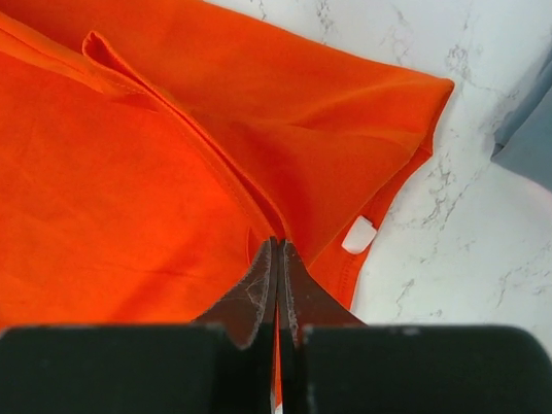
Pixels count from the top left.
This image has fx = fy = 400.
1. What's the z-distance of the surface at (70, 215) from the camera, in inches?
12.2 in or so.
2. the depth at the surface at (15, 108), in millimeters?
The surface at (15, 108) sits about 309 mm away.
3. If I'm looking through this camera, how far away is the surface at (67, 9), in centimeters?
Close to 29.4 cm.
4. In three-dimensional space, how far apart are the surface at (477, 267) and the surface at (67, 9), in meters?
It's about 0.363 m.
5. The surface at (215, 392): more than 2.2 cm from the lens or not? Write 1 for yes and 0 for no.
1
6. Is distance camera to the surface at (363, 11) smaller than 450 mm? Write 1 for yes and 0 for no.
1
